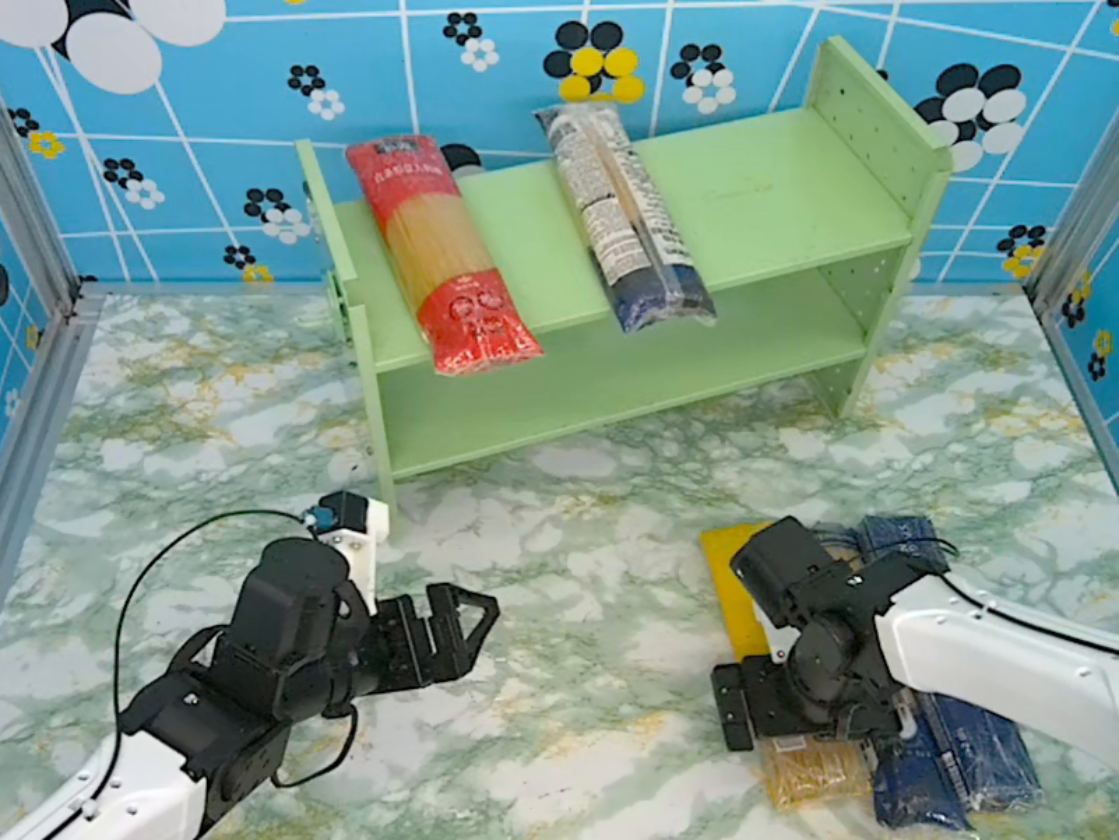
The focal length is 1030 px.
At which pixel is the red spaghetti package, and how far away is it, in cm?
(474, 316), 76.8 cm
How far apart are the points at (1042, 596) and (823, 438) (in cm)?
25.1
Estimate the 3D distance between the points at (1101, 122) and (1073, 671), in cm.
78.6
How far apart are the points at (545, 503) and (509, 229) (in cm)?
29.7
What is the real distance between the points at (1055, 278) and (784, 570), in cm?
70.9
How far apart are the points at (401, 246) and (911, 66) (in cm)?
57.3
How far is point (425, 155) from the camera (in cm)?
91.3
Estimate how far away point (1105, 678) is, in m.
0.504
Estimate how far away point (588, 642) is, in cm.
94.6
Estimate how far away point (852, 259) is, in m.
0.884
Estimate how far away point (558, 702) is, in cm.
91.0
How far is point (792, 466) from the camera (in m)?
1.068
